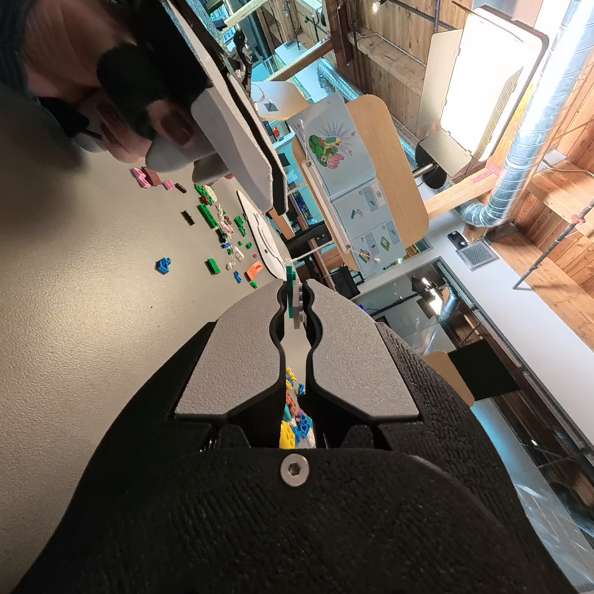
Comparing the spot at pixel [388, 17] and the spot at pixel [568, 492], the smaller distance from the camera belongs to the spot at pixel [568, 492].
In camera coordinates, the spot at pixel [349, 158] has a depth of 0.536 meters.
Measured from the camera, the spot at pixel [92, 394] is 0.109 meters away.
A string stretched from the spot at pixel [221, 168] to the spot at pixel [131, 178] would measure 0.099 meters.
